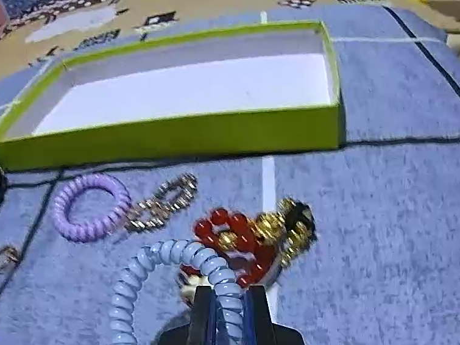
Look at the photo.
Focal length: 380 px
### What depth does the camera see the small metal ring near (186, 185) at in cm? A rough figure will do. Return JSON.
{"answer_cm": 22}

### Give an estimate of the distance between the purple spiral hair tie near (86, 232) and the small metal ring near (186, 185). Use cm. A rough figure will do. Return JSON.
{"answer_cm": 7}

